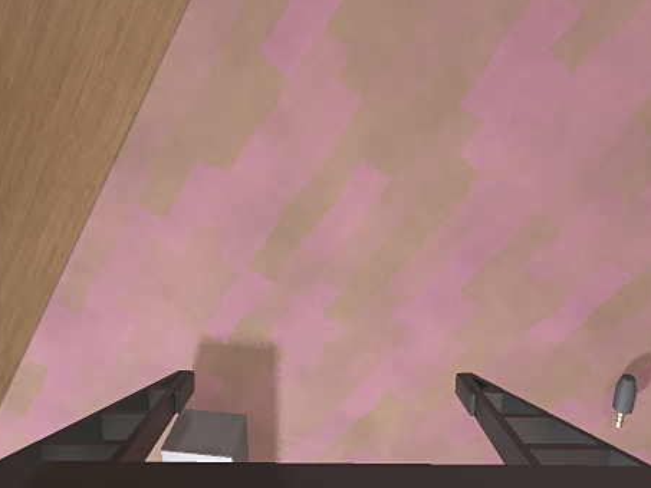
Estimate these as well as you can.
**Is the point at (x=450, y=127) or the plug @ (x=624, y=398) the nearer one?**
The point at (x=450, y=127)

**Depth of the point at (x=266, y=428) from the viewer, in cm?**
27.6 centimetres

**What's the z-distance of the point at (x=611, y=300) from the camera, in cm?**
21.8 centimetres

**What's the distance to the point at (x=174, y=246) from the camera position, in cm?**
22.5 centimetres

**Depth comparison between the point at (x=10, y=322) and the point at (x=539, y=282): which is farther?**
The point at (x=10, y=322)

